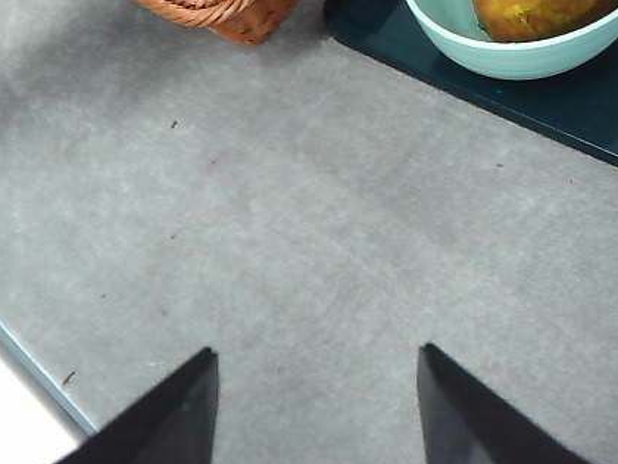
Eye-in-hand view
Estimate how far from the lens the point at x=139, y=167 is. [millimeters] 400 mm
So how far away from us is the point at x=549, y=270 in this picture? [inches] 11.9 in
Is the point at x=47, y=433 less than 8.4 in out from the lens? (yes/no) no
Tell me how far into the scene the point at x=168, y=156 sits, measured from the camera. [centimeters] 39.7 cm
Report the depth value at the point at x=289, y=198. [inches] 14.1 in
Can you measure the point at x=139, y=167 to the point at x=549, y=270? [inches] 9.5 in
